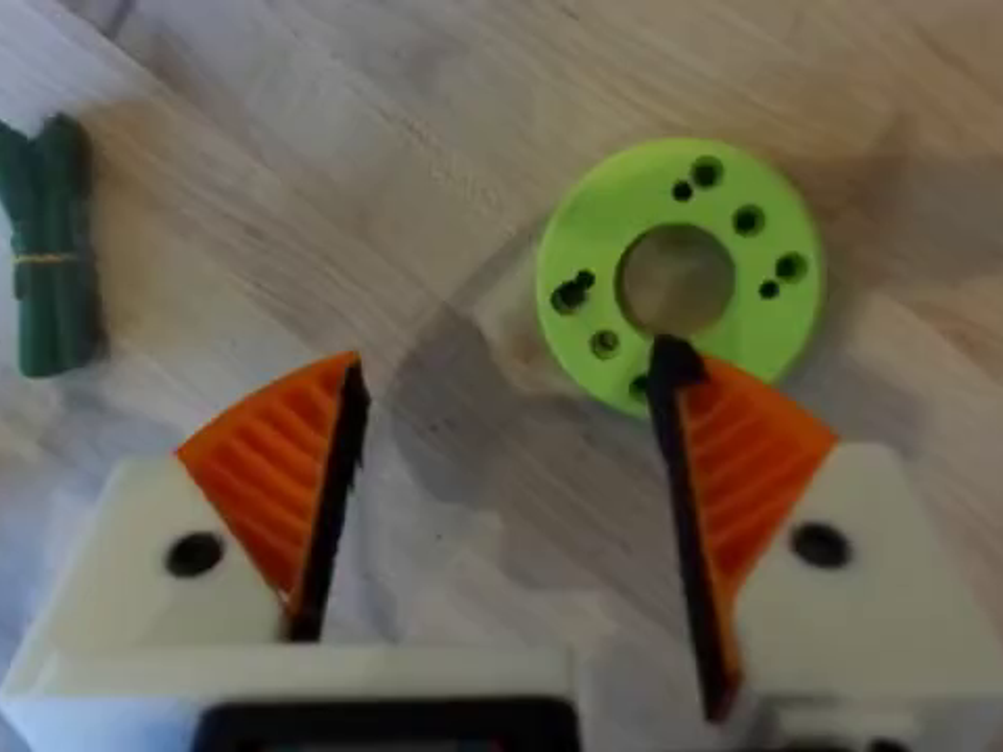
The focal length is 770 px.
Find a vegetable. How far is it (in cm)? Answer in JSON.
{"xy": [38, 243], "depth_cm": 28.0}
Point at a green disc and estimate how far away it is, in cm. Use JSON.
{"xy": [588, 228], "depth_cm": 24.4}
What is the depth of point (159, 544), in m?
0.141
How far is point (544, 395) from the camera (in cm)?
27.4
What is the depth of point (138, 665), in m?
0.114
